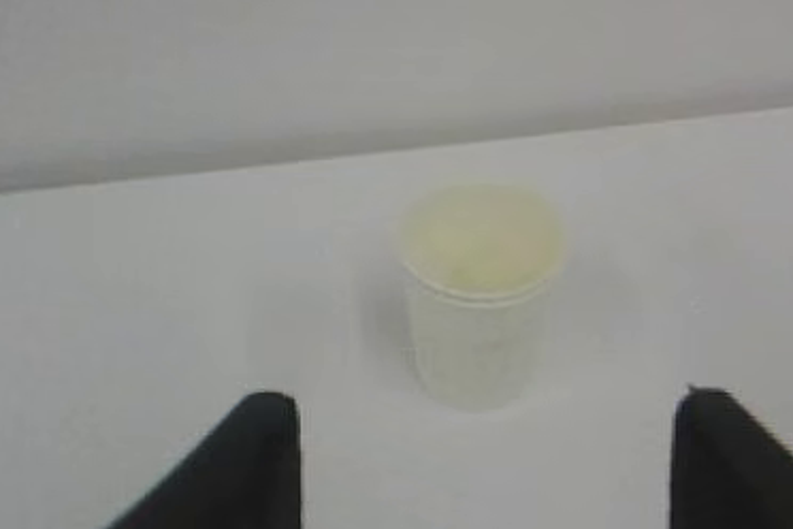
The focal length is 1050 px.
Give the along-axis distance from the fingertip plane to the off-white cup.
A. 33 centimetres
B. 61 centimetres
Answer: A
